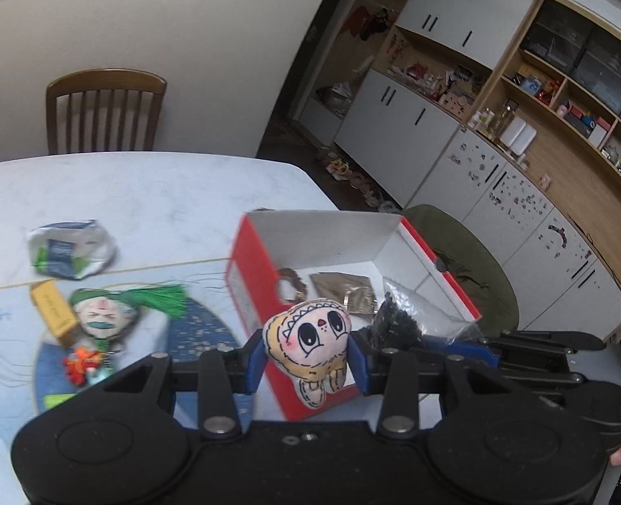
What margin of depth does the white table @ (x=154, y=192) have over the orange trinket @ (x=82, y=361)? A rough figure will do. Reply in plain English. 24 centimeters, approximately.
What margin of depth does the crumpled white-and-blue wrapper @ (x=70, y=249) have over the yellow tag @ (x=52, y=310)? A rough figure will do. Reply in plain English. 5 centimeters, approximately.
What margin of depth does the spot at pixel (x=49, y=240) have over the small plush doll @ (x=309, y=339)? A rough figure will do. Reply in plain English. 12 centimeters, approximately.
